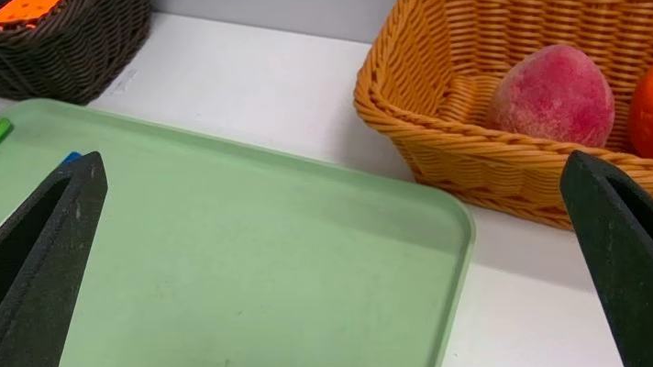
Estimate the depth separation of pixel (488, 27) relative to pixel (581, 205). Estimated 0.335 m.
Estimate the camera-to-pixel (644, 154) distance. 0.384 m or so.
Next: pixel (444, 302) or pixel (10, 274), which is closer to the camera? Pretty sure it's pixel (10, 274).
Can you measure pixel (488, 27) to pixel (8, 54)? approx 0.350 m
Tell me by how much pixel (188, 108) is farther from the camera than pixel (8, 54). Around 0.075 m deeper.
